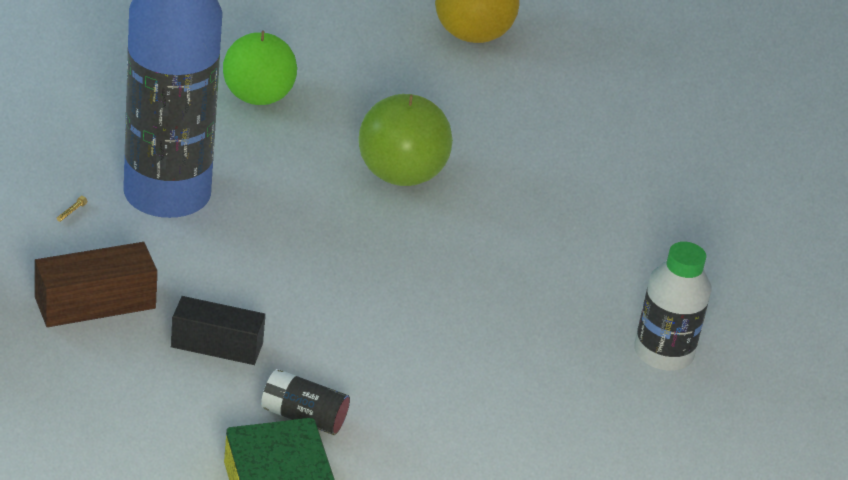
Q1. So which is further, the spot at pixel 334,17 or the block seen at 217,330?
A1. spot at pixel 334,17

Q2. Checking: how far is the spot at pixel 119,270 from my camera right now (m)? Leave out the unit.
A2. 1.76

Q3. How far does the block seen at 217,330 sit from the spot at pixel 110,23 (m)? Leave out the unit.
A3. 0.48

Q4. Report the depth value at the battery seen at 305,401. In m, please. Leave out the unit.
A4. 1.68

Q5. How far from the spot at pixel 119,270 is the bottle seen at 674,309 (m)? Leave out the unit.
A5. 0.45

